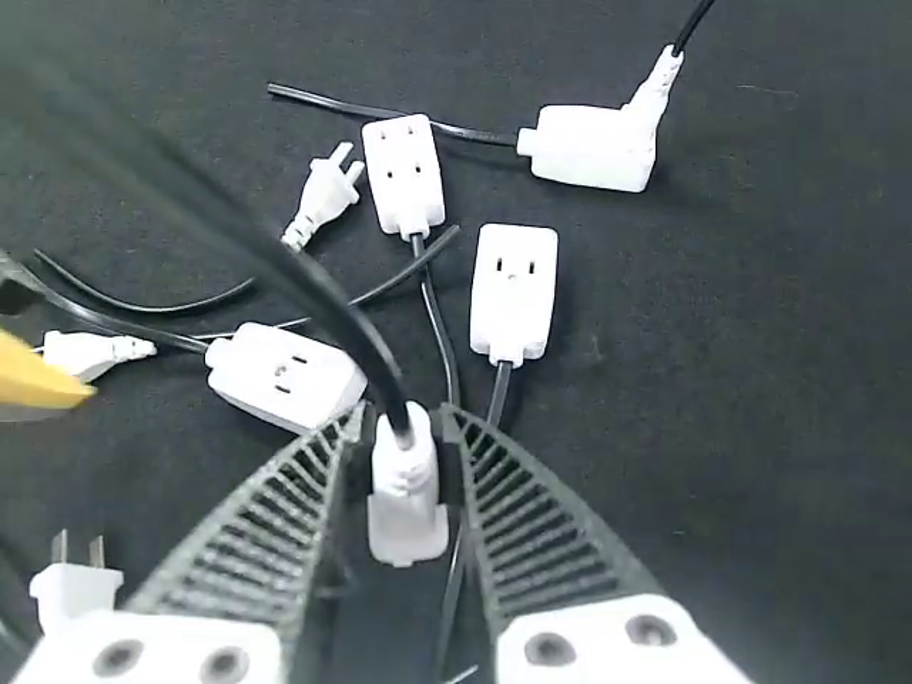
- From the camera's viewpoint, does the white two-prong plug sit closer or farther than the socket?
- closer
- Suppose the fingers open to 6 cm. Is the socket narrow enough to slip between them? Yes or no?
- yes
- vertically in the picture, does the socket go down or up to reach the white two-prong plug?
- down
